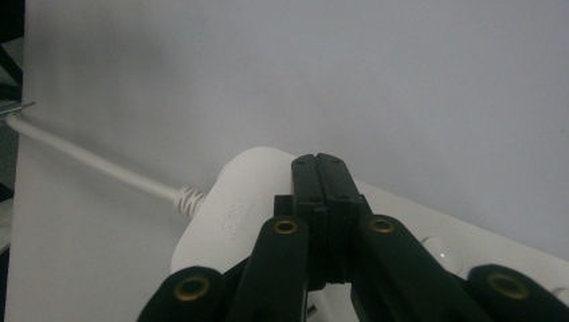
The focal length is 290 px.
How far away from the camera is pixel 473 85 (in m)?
0.183

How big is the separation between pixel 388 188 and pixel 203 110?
117mm

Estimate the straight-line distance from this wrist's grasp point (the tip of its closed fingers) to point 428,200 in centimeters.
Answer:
7.4

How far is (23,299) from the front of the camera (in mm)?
129

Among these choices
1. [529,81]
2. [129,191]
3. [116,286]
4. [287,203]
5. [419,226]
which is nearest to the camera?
[287,203]

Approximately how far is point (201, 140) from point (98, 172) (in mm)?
59

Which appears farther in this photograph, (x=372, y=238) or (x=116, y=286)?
(x=116, y=286)

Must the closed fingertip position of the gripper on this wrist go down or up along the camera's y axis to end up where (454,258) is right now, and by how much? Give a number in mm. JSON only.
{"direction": "down", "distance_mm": 28}

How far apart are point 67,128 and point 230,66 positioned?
0.349 ft

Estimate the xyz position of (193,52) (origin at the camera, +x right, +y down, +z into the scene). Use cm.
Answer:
(-6.3, -7.6, 20.4)

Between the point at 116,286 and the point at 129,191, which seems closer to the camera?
the point at 116,286

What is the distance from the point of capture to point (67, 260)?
0.137 m

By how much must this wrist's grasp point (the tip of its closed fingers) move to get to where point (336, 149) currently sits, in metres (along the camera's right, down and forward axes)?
(0.020, -0.013, 0.051)

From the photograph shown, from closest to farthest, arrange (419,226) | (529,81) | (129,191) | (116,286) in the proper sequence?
(419,226) → (116,286) → (129,191) → (529,81)

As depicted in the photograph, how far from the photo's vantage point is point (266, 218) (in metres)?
0.112

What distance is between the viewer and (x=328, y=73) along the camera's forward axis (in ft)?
0.628

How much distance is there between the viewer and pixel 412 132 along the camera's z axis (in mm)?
167

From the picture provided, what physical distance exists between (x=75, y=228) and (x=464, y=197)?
0.196 metres

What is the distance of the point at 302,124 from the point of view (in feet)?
0.565

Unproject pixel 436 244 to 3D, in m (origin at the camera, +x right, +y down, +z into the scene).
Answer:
(0.055, 0.031, 0.105)

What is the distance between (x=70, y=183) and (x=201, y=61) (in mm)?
109

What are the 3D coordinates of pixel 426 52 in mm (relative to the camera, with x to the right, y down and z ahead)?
(97, -74, 198)

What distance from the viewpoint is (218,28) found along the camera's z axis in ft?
0.708

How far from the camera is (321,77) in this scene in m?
0.190

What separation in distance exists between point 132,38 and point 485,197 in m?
0.249

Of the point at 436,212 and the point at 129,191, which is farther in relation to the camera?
the point at 129,191

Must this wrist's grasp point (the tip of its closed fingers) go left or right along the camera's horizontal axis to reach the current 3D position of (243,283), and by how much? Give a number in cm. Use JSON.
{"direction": "left", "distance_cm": 1.6}
